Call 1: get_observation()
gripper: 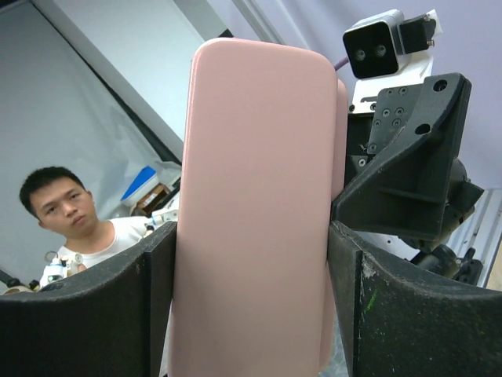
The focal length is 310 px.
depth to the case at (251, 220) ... 11.9 cm.
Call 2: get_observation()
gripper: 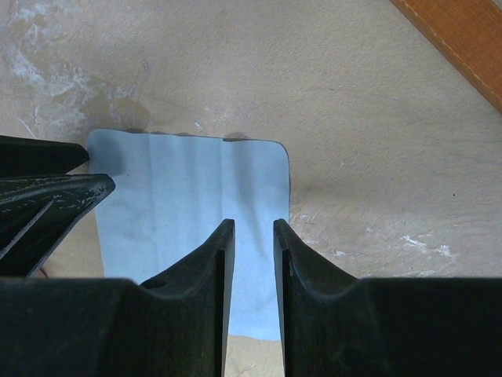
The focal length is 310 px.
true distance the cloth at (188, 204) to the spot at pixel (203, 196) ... 1.2 cm.
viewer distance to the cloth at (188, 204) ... 19.2 cm.
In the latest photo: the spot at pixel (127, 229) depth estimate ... 21.0 cm.
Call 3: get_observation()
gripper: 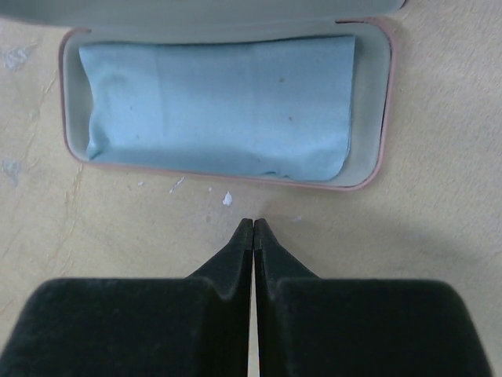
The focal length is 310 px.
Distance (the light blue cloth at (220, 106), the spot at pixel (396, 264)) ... 11.4 cm.
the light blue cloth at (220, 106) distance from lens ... 15.1 cm.
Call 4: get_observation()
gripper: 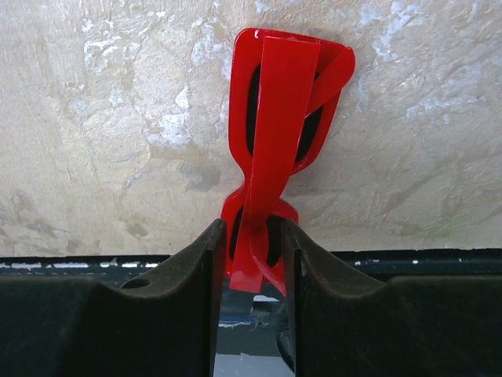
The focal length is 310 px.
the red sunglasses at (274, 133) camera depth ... 12.4 cm.
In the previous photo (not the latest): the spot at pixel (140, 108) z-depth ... 16.1 cm.
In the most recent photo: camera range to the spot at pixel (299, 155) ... 14.4 cm.
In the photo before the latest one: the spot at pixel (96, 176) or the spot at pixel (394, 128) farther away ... The spot at pixel (96, 176).
